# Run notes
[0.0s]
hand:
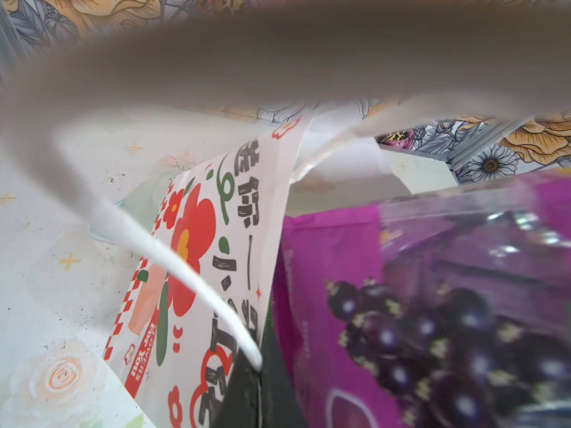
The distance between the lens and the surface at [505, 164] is 78.0 centimeters.
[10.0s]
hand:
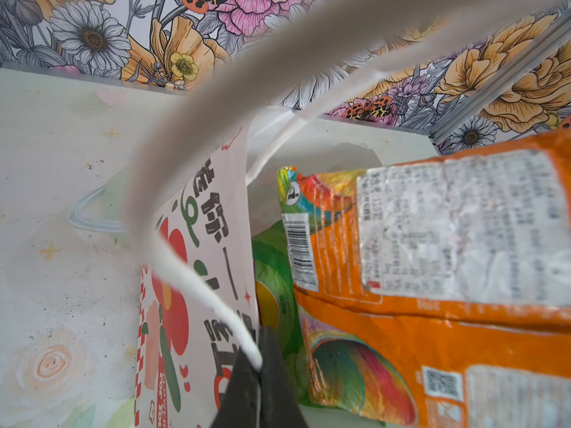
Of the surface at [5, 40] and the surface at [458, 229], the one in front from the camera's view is the surface at [458, 229].
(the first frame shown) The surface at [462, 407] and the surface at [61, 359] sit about 38.9 centimeters from each other.
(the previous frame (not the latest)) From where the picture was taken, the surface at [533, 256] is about 8.4 centimeters away.
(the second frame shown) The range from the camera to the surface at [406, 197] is 9.5 centimeters.
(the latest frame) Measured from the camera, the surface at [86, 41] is 41.4 centimeters away.
